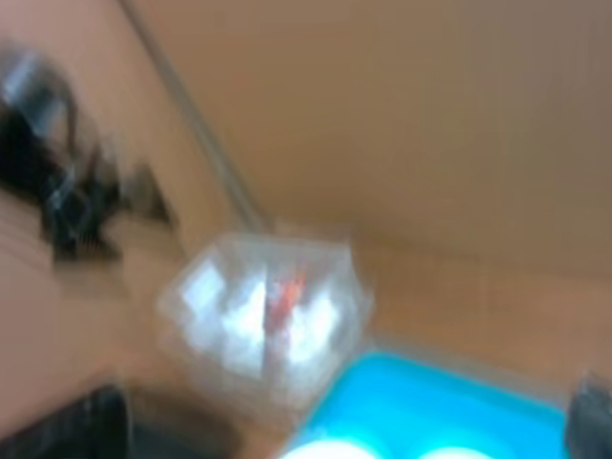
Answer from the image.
larger camera distance the surface at (369,151) or the surface at (7,181) ... the surface at (369,151)
larger camera distance the surface at (33,12) or the surface at (496,26) ... the surface at (33,12)
larger camera distance the surface at (317,202) or the surface at (260,70) ... the surface at (317,202)
viewer distance to the surface at (220,83) ... 794 mm
the surface at (7,181) ↔ the surface at (317,202) distance ... 482 mm
true distance the surface at (260,70) to the surface at (220,83) ... 109 mm
